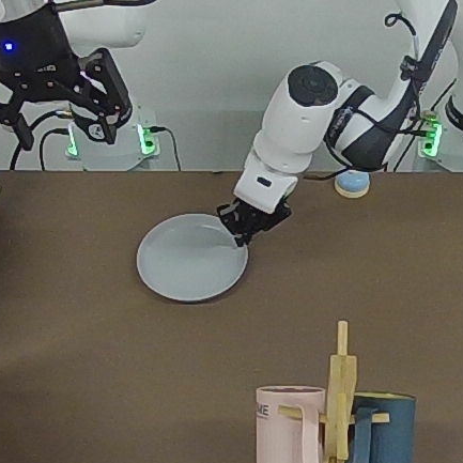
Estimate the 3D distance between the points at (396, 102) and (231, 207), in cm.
30.5
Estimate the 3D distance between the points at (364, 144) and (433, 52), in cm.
15.2
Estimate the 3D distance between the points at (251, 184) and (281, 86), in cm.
14.5
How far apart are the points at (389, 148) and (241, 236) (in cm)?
30.7
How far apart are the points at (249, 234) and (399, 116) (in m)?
0.333
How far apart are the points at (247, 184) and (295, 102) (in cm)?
14.2
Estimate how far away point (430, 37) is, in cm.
87.9
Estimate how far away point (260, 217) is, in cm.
107.4
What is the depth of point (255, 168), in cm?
94.5
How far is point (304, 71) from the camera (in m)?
0.866
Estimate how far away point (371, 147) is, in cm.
92.7
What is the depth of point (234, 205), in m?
1.042
